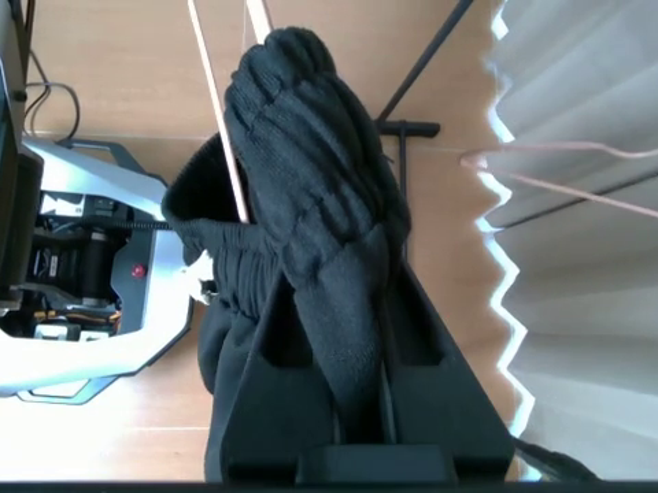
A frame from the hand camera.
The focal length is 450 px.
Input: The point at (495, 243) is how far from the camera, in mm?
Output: about 1441 millimeters
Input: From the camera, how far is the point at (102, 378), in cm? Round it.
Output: about 99 centimeters
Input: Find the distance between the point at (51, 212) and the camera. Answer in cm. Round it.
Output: about 102 centimeters
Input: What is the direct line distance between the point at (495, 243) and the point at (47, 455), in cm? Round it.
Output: about 145 centimeters
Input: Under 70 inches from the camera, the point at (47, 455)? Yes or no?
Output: yes
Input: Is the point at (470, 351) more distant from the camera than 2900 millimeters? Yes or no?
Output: no
